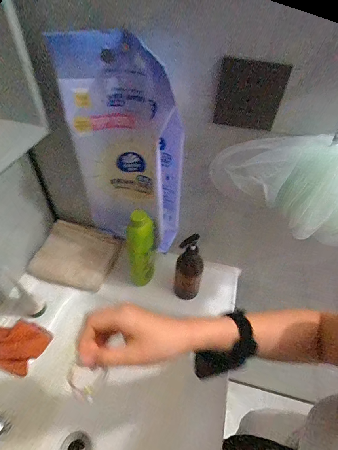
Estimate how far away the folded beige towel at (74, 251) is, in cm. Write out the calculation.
Edges: (42, 244), (110, 271)
Physical size ~ 17.3 cm
Size in the image = sqrt((110 - 42)**2 + (271 - 244)**2) = 73 px
Focal length ~ 260 px
Distance from the camera = focal length * physical size / size in the image = 260 * 17.3 / 73 = 61.6 cm
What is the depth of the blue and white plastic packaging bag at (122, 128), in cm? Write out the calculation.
Edges: (102, 31), (158, 251)
Physical size ~ 40.8 cm
Size in the image = sqrt((158 - 102)**2 + (251 - 31)**2) = 227 px
Distance from the camera = focal length * physical size / size in the image = 260 * 40.8 / 227 = 46.7 cm
